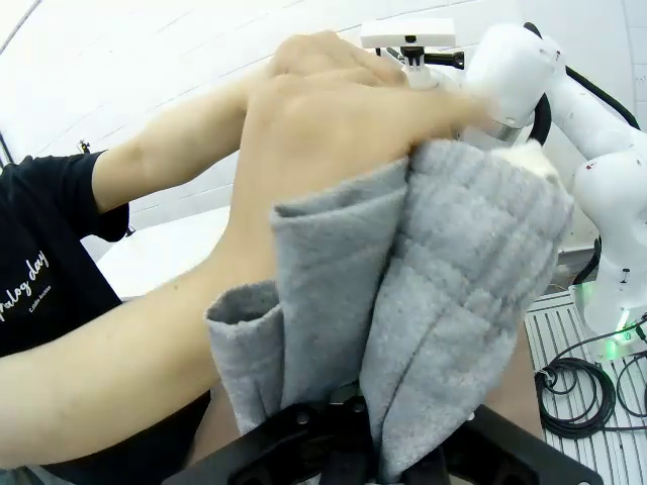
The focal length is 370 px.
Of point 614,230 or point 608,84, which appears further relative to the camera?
point 608,84

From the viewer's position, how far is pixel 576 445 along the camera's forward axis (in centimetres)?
45.1

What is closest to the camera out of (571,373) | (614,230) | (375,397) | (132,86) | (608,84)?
(375,397)

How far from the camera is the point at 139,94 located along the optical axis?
1.710m

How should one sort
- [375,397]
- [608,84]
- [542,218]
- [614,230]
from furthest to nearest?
1. [608,84]
2. [614,230]
3. [375,397]
4. [542,218]

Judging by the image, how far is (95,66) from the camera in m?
1.644

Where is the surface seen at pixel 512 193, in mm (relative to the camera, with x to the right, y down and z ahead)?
(41, -12, 71)

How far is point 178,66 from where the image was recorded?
62.55 inches

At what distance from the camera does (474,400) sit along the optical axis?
77 mm

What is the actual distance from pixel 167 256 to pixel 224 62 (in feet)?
3.118

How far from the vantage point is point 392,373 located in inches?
3.37

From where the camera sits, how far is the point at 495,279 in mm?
74

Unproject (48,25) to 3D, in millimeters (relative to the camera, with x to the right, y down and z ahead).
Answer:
(-1731, -1397, 1505)

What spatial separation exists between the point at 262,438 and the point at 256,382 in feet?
0.054

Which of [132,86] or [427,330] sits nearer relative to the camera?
[427,330]

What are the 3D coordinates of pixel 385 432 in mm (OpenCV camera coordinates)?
(16, 48, 85)

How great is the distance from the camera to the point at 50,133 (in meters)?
1.983

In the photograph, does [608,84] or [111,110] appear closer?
[608,84]

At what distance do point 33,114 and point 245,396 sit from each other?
2.930 metres

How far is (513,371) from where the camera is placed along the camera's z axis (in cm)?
50.9

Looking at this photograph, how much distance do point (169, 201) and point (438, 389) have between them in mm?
2228

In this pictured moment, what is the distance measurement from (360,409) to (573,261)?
81.72 inches

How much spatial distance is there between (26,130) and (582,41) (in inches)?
138.15
